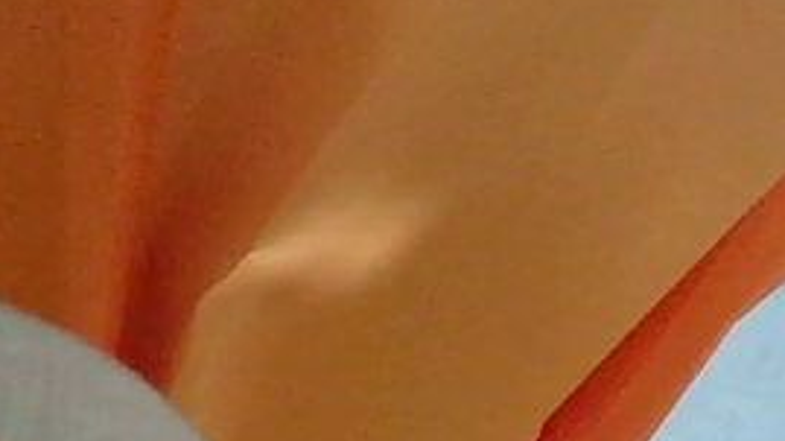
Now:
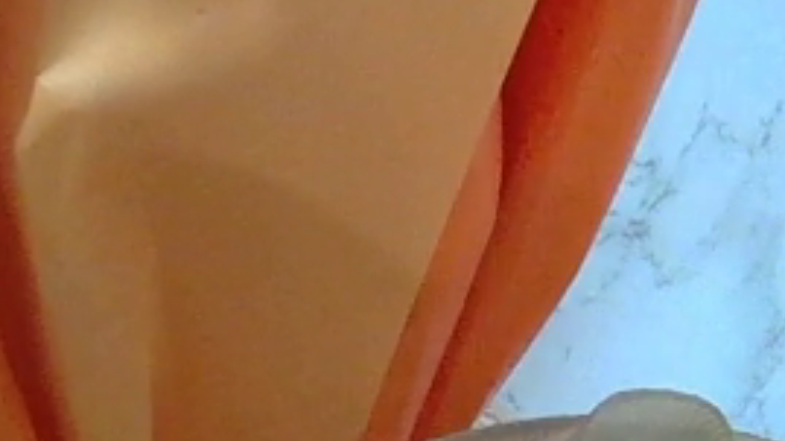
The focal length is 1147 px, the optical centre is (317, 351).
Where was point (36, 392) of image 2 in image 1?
out of view
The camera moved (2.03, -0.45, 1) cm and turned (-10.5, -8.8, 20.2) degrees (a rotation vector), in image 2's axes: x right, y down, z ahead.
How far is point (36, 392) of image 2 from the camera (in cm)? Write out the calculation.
Same point in image 1: out of view, so can't triangulate
Depth ≈ 8.7 cm
